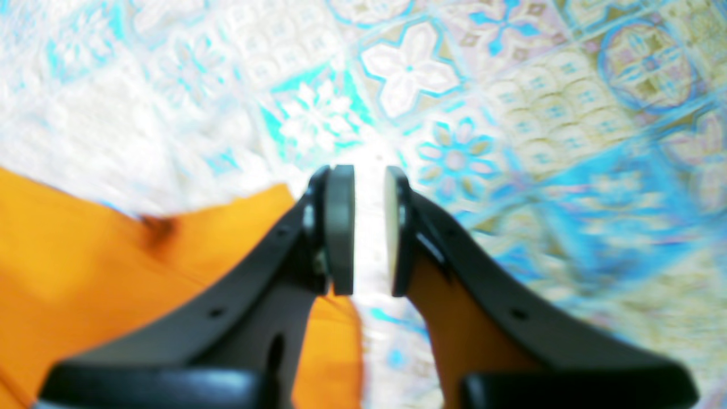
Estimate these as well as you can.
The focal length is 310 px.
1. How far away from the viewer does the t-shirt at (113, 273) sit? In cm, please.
approx. 25.2 centimetres
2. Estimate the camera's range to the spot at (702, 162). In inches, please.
approx. 9.3 inches
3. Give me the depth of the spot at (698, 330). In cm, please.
approx. 21.2 centimetres
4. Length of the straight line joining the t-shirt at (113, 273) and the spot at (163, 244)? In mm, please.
approx. 47 millimetres
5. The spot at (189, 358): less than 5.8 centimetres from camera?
yes
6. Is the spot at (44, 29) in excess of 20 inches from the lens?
no
